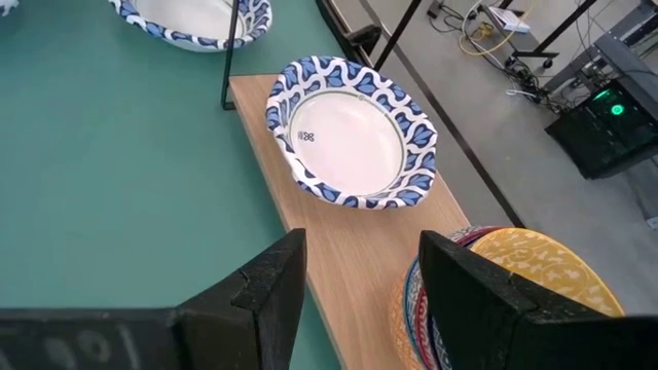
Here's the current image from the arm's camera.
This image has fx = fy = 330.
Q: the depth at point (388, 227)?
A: 0.33 m.
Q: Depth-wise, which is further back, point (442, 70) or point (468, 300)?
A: Point (442, 70).
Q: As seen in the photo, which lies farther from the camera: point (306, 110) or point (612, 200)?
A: Point (612, 200).
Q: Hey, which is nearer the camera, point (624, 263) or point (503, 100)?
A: Point (624, 263).
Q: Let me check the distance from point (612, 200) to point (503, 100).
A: 1.02 m.
